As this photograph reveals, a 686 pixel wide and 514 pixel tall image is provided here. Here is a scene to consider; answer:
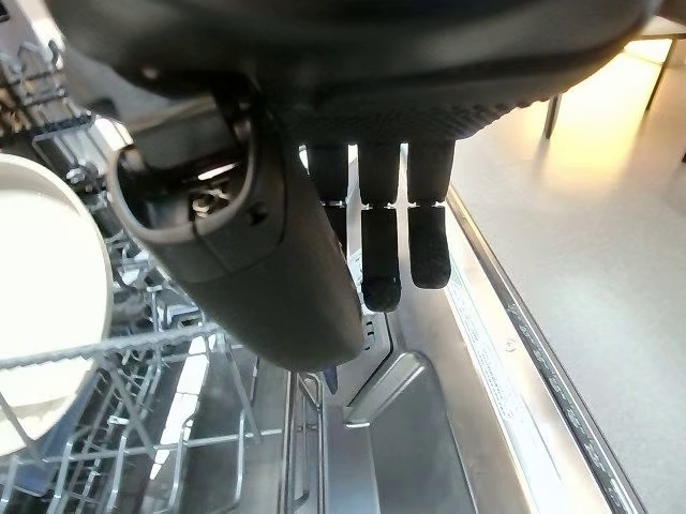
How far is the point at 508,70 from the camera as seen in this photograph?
0.048 m

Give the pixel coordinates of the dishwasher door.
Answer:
[429, 429]

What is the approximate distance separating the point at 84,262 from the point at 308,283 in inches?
9.28

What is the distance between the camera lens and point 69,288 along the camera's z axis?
8.98 inches

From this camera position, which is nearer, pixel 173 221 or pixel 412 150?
pixel 173 221

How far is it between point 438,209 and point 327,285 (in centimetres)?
8.5

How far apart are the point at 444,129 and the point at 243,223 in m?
0.050

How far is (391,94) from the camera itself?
51 millimetres

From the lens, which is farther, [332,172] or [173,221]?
[332,172]

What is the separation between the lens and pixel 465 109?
62 mm

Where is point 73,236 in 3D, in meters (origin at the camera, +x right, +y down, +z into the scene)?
(-0.190, -0.022, 0.230)

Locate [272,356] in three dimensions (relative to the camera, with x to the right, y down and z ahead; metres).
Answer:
(-0.018, 0.022, 0.081)

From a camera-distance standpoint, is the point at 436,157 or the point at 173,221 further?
the point at 436,157

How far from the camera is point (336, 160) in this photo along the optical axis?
129mm

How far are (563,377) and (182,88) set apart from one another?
25.1cm

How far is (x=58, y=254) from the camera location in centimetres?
23.1

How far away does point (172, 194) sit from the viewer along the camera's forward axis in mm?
52

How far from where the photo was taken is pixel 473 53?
4.5 cm
